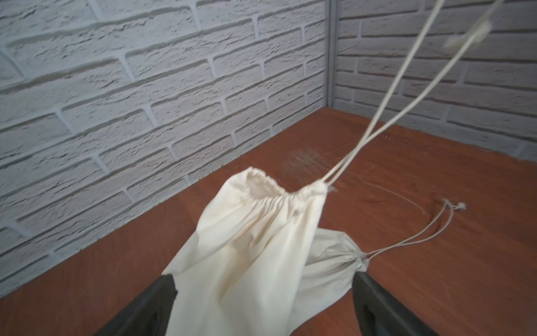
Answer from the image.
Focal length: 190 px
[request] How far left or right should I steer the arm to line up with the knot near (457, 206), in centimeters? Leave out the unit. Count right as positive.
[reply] +34.1
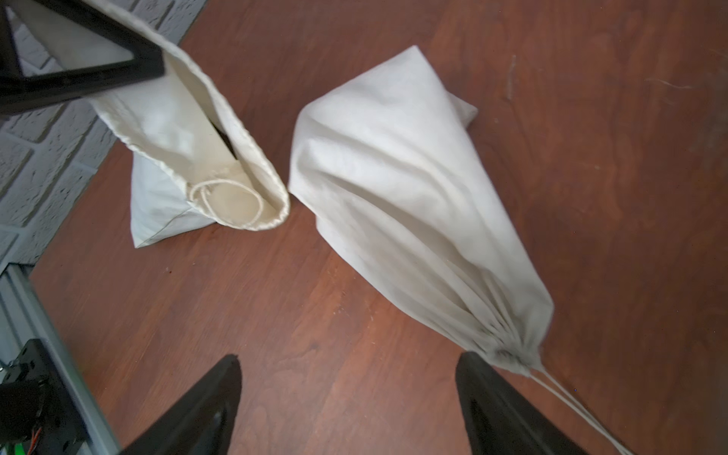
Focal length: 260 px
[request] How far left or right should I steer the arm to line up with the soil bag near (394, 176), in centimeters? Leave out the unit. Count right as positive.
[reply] +2.9
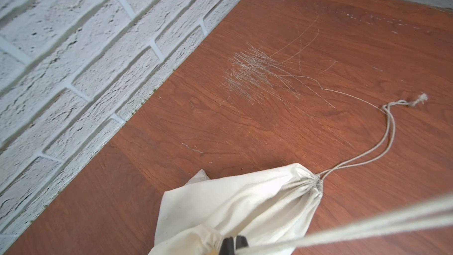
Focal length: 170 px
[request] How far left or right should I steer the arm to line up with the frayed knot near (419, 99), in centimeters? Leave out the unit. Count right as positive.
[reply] +30.0
